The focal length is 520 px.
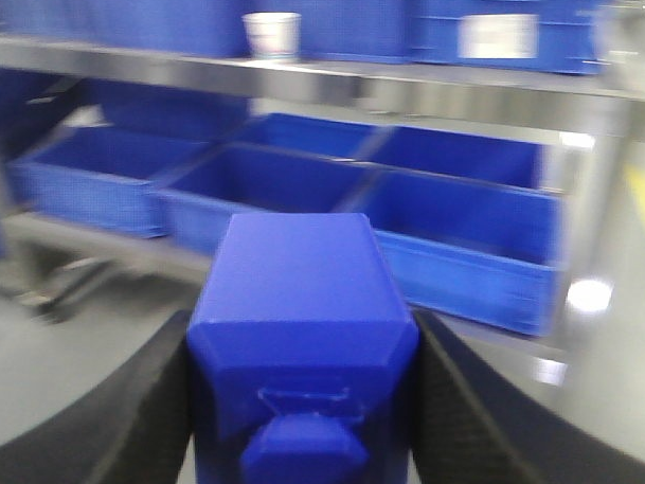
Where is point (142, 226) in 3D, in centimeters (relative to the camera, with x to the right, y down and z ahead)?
(-46.2, -4.1, 133.1)

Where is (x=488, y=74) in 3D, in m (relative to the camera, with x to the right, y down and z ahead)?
(0.272, -0.274, 0.856)

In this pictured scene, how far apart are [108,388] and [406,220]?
4.384 ft

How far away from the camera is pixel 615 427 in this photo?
1.34 metres

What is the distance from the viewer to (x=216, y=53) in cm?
98.3

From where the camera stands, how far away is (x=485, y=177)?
1481 mm

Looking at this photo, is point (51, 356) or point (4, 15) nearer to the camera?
point (4, 15)

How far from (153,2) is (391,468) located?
3.426 ft

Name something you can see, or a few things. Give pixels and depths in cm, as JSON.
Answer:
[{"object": "bench", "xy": [329, 85], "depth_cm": 89.5}]

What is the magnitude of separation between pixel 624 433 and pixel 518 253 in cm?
50.3

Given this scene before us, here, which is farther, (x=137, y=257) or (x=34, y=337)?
(x=34, y=337)

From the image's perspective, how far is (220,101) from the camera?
1.47m

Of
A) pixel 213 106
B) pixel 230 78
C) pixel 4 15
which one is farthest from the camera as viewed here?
pixel 213 106

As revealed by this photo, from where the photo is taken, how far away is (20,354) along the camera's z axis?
159.1cm

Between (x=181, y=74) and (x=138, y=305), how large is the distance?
1.02 m

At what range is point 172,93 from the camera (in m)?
1.46

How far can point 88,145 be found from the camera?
5.145 feet

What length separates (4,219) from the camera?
154.0 centimetres
